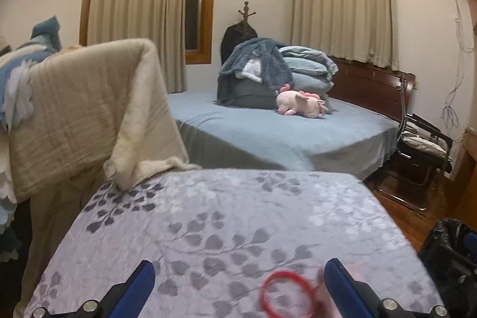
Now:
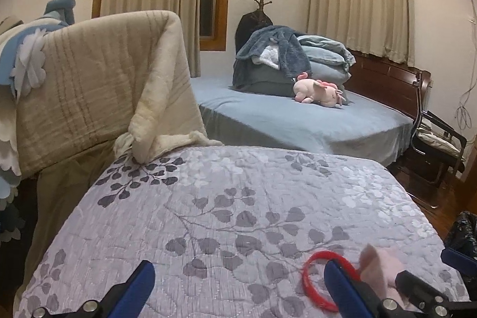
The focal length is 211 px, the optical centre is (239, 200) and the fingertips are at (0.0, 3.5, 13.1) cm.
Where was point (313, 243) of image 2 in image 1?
[275, 263]
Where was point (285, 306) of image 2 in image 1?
out of view
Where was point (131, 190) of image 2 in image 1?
[115, 217]
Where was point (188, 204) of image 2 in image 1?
[164, 230]
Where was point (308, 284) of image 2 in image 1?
[267, 301]
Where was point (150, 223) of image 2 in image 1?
[131, 248]
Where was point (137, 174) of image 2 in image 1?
[121, 201]
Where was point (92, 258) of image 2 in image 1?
[83, 278]
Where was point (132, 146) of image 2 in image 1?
[115, 175]
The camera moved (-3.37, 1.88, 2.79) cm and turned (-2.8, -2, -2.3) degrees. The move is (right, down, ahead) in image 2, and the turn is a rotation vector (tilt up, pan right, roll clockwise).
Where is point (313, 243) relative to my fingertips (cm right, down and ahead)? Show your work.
Match in image 1: (275, 263)
Lens distortion: too large to triangulate
Depth by eye ≈ 22.9 cm
Right of the camera ≈ 8.6 cm
Down from the camera ≈ 5.0 cm
From the fingertips = (right, down, depth) - fingertips = (8.6, 5.0, 22.9) - (0.0, 3.5, 13.1) = (8.6, 1.5, 9.8) cm
Between the fingers? no
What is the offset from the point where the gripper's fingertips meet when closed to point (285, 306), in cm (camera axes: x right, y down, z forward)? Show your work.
Match in image 1: out of view, so can't triangulate
Depth by eye ≈ 16.8 cm
Right of the camera ≈ 4.2 cm
Down from the camera ≈ 9.4 cm
From the fingertips = (right, down, depth) - fingertips = (4.2, 9.4, 16.8) - (0.0, 3.5, 13.1) = (4.2, 5.9, 3.7) cm
Between the fingers? no
